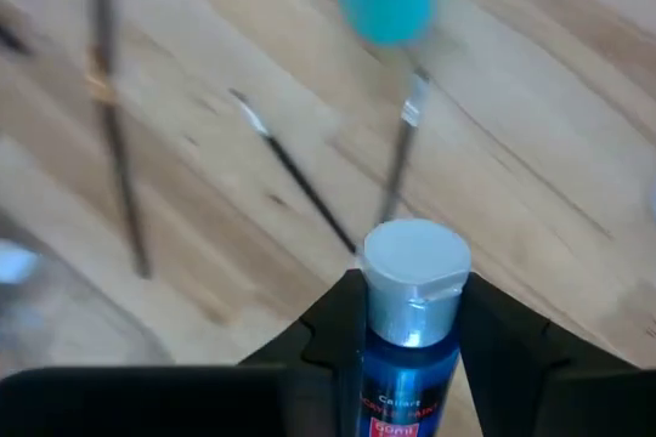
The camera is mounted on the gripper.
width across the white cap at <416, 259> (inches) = 1
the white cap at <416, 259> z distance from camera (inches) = 4
